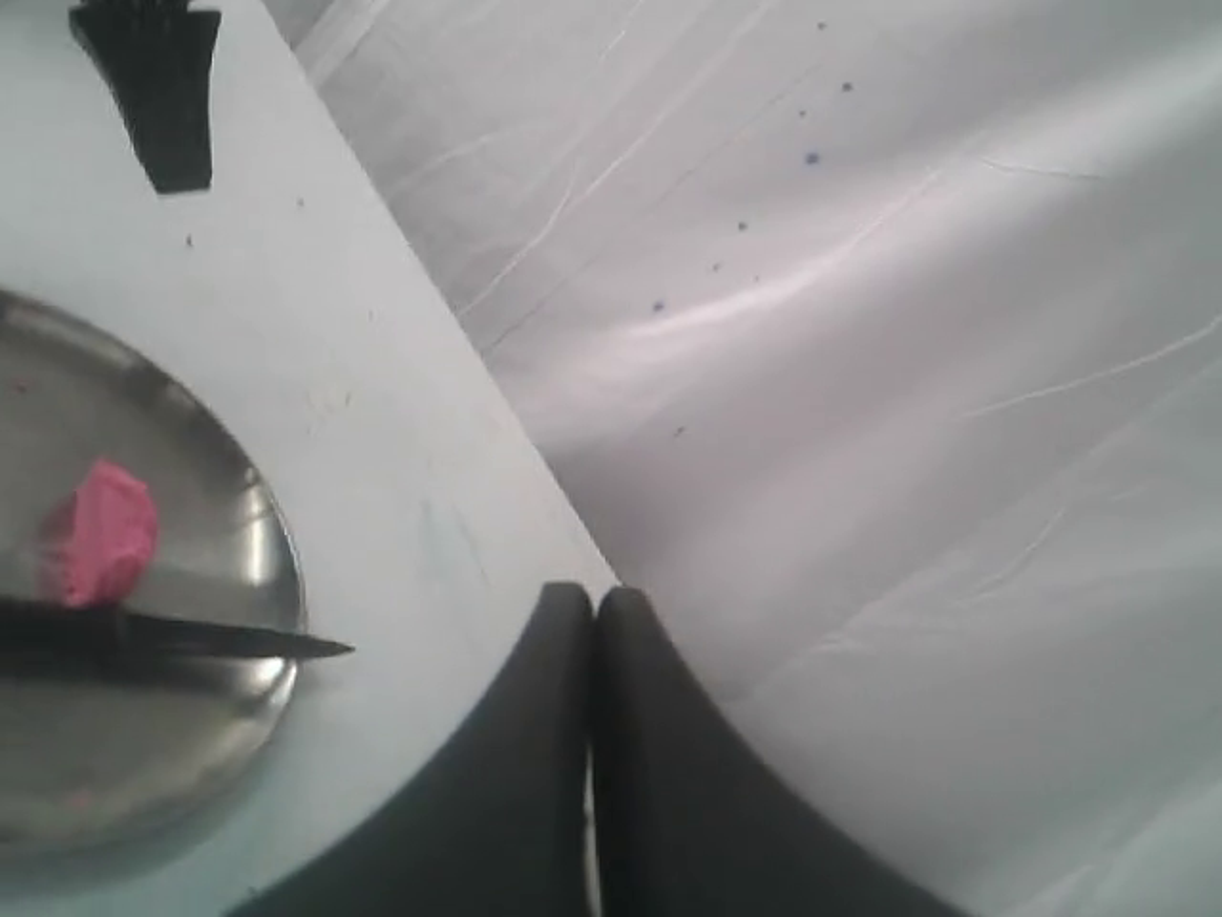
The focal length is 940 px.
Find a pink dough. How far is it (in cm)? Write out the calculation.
Location: (104, 545)
Edges: (58, 515), (145, 566)
Apparent size = sqrt((145 - 58)**2 + (566 - 515)**2) = 101 px
True size ~ 4.2 cm
Depth = focal length * true size / apparent size = 940 * 4.2 / 101 = 39.1 cm
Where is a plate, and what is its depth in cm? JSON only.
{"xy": [111, 749], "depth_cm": 37.1}
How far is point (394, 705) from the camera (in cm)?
49.5
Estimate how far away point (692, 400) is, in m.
0.821
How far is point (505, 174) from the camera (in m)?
0.913
